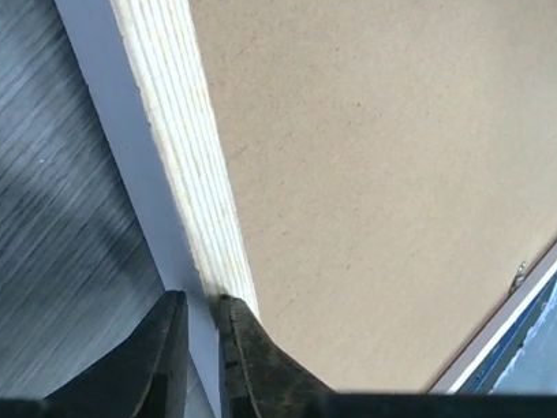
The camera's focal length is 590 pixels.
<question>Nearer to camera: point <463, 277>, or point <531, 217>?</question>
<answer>Point <463, 277>.</answer>
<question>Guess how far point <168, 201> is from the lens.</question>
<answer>0.125 m.</answer>
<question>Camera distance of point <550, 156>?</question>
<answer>0.346 m.</answer>
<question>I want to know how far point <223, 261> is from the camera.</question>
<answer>0.146 m.</answer>
